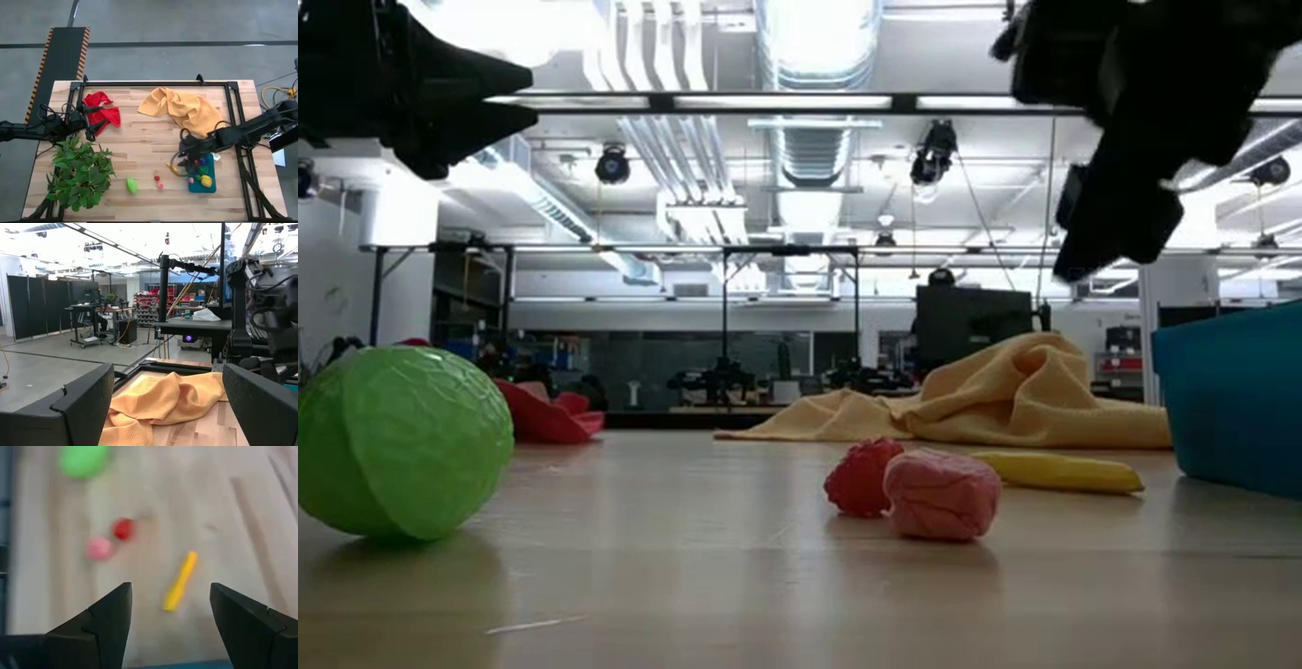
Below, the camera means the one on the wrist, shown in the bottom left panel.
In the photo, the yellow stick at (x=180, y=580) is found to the right of the gripper.
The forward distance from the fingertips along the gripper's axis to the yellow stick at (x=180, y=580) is 9 cm.
